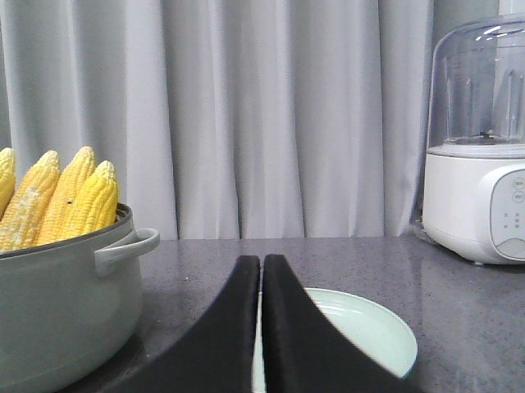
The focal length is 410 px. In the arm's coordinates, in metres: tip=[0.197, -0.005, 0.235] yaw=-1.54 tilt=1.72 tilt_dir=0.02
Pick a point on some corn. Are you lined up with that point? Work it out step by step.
Corn: pixel (57, 196)
Going straight down, the gripper lands: below the image
Error right in the image: about -0.224 m
Error up in the image: about 0.334 m
Image right, in the arm's axes = (cos(yaw), sin(yaw)) = (cos(-1.54), sin(-1.54)) = (0.031, -1.000)
Image up, in the arm's axes = (-sin(yaw), cos(yaw)) = (1.000, 0.031)
Move = error right * image right + error up * image up = -0.224 * (0.031, -1.000) + 0.334 * (1.000, 0.031) = (0.327, 0.234) m
Target = tip + move = (0.197, -0.005) + (0.327, 0.234) = (0.524, 0.229) m
Length of the move = sqrt(0.327^2 + 0.234^2) = 0.402 m
Lined up (within 0.02 m)? 0.402 >= 0.02, so no
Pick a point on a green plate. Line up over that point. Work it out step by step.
Green plate: pixel (361, 332)
Going straight down, the gripper lands: below the image
Error right in the image: about 0.093 m
Error up in the image: about 0.255 m
Image right, in the arm's axes = (cos(yaw), sin(yaw)) = (cos(-1.54), sin(-1.54)) = (0.031, -1.000)
Image up, in the arm's axes = (-sin(yaw), cos(yaw)) = (1.000, 0.031)
Move = error right * image right + error up * image up = 0.093 * (0.031, -1.000) + 0.255 * (1.000, 0.031) = (0.258, -0.085) m
Target = tip + move = (0.197, -0.005) + (0.258, -0.085) = (0.455, -0.090) m
Length of the move = sqrt(0.258^2 + (-0.085)^2) = 0.272 m
Lined up before the move (within 0.02 m)? 0.272 >= 0.02, so no
